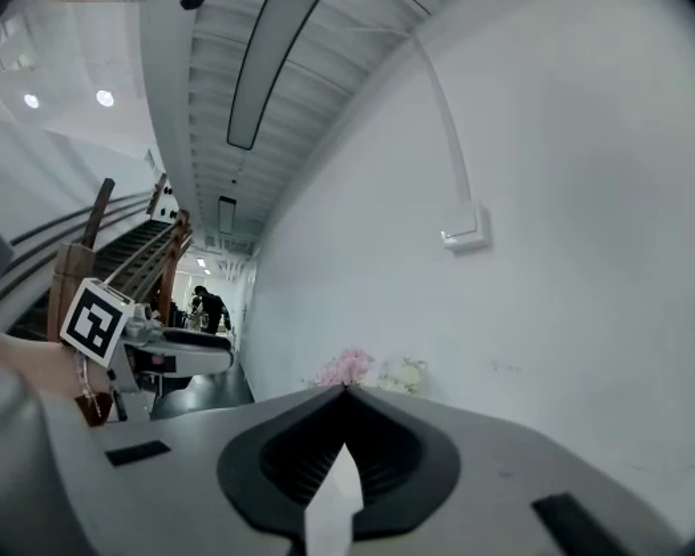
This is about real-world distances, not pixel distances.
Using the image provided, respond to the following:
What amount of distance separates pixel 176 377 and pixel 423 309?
18.83 inches

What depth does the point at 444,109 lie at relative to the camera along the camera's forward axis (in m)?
0.48

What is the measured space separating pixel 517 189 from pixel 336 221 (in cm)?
75.8

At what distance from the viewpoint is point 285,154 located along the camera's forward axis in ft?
6.07

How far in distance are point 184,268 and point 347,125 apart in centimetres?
607.0

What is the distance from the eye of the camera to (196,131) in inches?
55.47

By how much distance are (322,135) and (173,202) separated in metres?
5.09

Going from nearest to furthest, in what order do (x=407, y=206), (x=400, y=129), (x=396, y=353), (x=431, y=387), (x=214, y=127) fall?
(x=431, y=387)
(x=396, y=353)
(x=407, y=206)
(x=400, y=129)
(x=214, y=127)

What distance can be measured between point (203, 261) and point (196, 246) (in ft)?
1.55

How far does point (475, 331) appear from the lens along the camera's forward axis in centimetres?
34.8

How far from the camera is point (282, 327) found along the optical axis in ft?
4.63

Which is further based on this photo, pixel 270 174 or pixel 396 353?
pixel 270 174

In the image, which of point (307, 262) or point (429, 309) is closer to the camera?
point (429, 309)

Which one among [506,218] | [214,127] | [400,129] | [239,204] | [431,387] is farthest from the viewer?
[239,204]

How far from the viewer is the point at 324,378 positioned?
34.1cm

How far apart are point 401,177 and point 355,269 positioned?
1.174ft

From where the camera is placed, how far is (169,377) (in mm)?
161

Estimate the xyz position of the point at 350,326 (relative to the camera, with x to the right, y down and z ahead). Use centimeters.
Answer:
(1.0, 17.4, 70.5)

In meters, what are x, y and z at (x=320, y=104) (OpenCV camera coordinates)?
(-0.197, -1.332, 1.259)

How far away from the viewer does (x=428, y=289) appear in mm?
461

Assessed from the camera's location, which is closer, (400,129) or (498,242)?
(498,242)

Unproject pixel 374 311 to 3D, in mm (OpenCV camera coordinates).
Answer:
(82, 105, 610)

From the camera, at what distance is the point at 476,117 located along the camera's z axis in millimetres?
389
